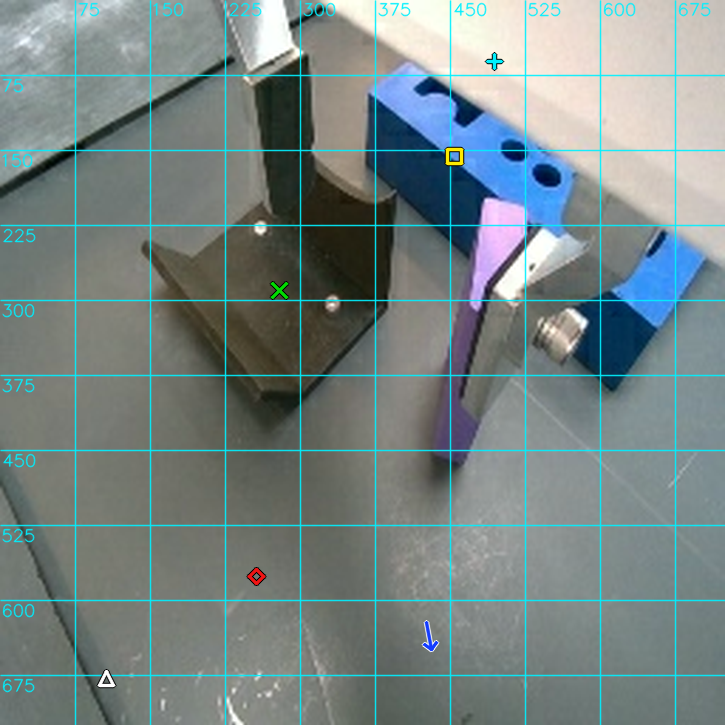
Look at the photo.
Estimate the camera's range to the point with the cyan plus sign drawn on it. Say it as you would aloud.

Seventy-two millimetres.

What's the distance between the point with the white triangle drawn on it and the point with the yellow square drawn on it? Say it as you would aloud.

Two hundred ninety-seven millimetres.

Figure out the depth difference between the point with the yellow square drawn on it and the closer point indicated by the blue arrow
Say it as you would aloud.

Eighty-two millimetres.

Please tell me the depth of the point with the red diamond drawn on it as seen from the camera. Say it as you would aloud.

Two hundred twenty-seven millimetres.

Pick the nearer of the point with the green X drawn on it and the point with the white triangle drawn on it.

The point with the white triangle drawn on it.

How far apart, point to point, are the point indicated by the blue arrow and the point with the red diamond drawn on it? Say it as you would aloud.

Ninety-two millimetres.

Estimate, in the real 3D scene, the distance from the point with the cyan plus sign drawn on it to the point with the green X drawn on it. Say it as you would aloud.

Two hundred forty-one millimetres.

